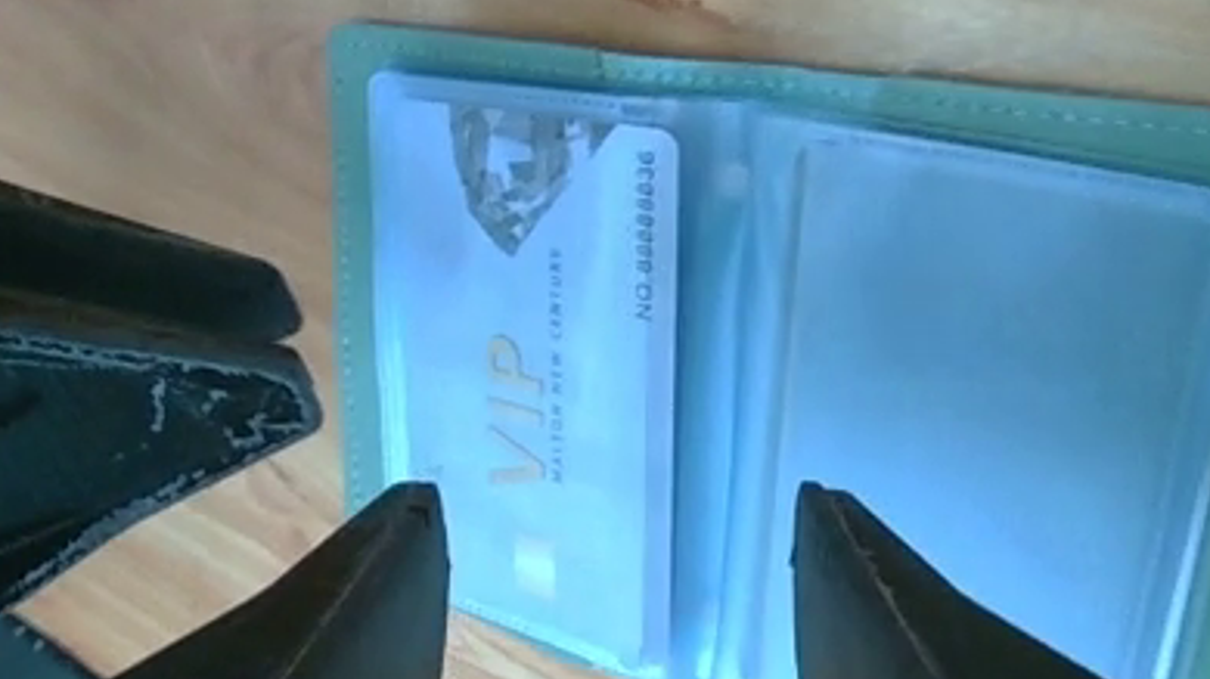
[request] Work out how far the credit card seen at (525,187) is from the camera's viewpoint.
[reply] Maybe 20.7 cm.
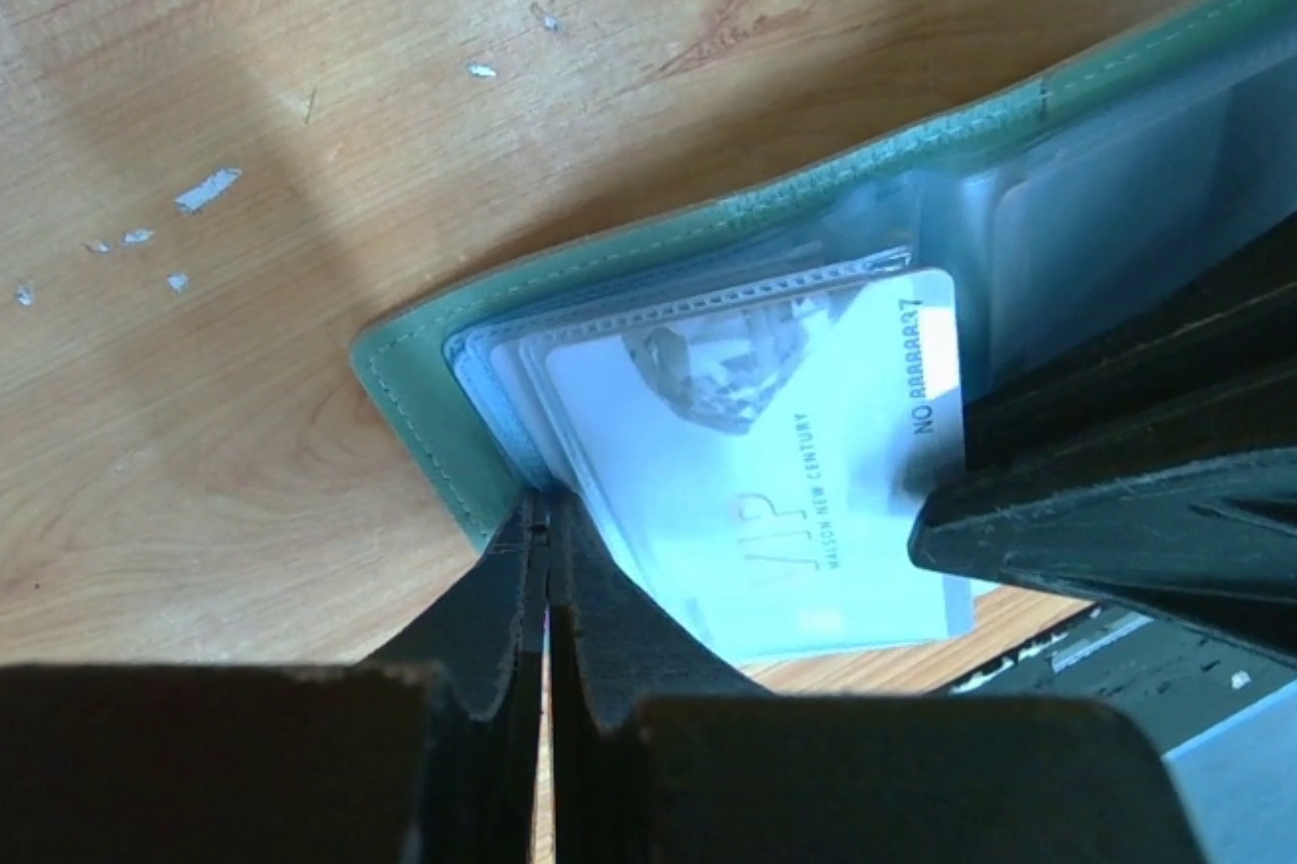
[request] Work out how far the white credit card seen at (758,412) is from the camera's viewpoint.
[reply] Maybe 12.4 cm.
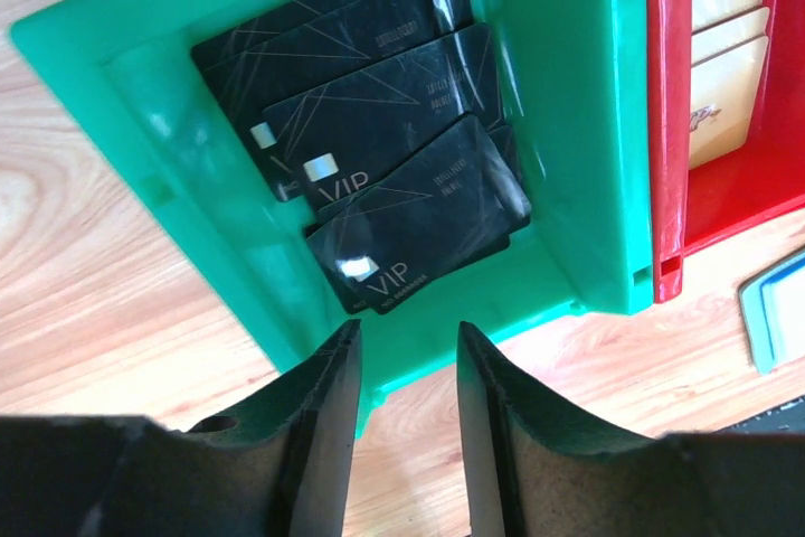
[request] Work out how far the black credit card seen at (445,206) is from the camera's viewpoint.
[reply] Maybe 20.8 cm.
